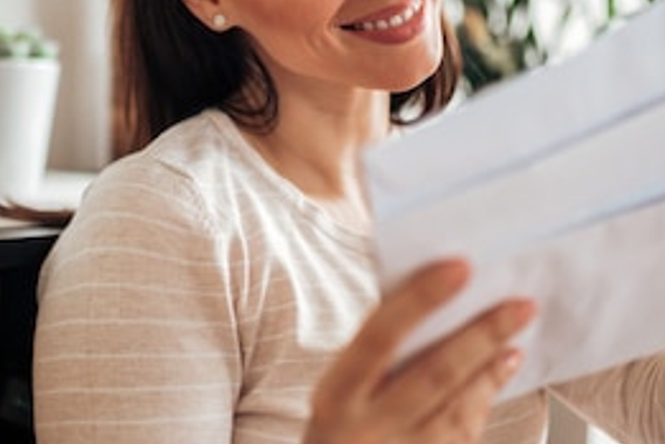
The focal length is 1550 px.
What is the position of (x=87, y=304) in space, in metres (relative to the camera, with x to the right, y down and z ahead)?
(-0.17, 0.06, 1.09)

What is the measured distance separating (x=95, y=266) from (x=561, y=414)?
5.26ft

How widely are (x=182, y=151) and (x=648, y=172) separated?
0.46 metres

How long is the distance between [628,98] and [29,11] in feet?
4.36

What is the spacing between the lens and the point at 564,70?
80cm

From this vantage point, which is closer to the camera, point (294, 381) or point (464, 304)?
point (464, 304)

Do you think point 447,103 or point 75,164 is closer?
point 447,103

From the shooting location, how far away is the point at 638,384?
1302 mm

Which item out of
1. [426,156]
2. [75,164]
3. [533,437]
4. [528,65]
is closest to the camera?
[426,156]

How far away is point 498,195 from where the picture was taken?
79 cm

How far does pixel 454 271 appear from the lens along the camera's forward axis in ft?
2.52

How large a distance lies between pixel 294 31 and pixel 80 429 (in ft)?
1.16

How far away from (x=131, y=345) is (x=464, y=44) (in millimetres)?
1569

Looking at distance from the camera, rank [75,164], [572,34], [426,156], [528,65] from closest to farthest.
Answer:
[426,156] < [75,164] < [528,65] < [572,34]

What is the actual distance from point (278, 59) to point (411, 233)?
0.50 metres

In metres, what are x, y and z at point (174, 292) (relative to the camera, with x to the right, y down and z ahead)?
(-0.11, 0.05, 1.10)

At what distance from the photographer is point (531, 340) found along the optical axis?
0.85 meters

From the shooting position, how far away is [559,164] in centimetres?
81

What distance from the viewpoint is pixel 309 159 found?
4.20 feet

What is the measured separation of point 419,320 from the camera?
77 centimetres

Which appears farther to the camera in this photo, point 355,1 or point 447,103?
point 447,103

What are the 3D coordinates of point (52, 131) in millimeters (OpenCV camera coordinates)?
(-378, -121, 2071)

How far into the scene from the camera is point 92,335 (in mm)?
1078
